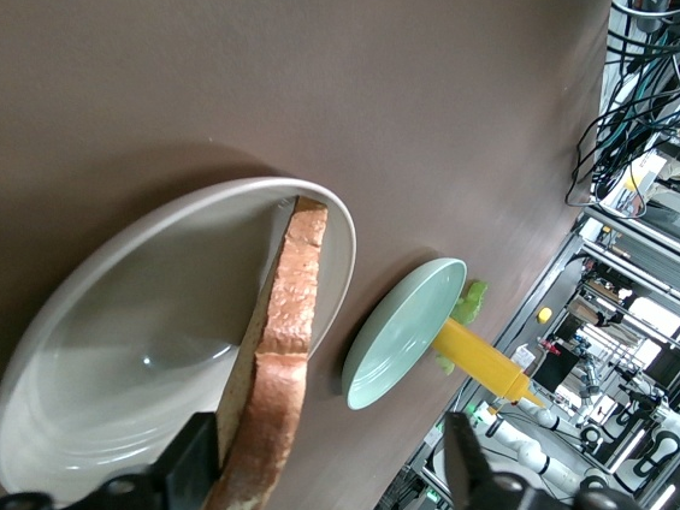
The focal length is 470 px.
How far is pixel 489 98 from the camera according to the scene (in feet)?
1.234

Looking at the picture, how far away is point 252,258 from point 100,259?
0.325 feet

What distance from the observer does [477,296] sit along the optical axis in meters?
0.705

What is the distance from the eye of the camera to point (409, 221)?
1.302ft

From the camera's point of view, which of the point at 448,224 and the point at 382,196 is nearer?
the point at 382,196

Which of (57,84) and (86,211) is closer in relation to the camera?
(57,84)

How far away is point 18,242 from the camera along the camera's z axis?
0.162 meters

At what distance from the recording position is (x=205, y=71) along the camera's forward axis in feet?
0.579

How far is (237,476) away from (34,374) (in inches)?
3.62

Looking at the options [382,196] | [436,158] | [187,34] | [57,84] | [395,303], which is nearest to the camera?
[57,84]

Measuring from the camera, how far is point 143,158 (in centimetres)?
17.8

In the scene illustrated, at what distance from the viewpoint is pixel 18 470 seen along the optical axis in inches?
7.25

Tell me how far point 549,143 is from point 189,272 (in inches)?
20.81

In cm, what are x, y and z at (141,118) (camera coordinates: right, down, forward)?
(-7.1, -4.9, 16.8)

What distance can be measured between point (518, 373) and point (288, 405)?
1.606ft

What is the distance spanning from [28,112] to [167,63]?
47mm

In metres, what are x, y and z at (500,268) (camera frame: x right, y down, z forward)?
(0.283, 0.024, 0.809)

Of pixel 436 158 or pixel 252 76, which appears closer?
pixel 252 76

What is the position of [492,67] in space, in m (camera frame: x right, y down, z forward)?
(0.118, -0.144, 0.351)

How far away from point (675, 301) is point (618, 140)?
39.99 inches

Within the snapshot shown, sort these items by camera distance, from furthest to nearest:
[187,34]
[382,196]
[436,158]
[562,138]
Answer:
[562,138] → [436,158] → [382,196] → [187,34]

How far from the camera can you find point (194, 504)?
13.6cm

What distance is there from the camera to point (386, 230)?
0.371 meters
